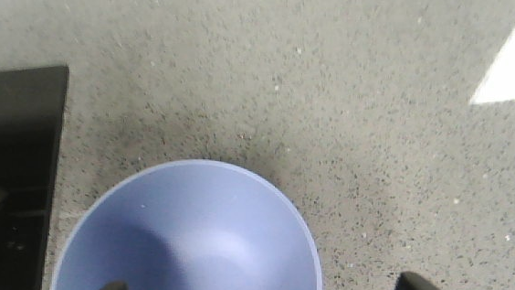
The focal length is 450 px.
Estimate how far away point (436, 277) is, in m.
0.30
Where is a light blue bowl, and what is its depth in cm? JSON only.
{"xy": [210, 247], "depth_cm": 31.2}
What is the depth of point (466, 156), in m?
0.34
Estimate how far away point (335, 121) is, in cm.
35.9
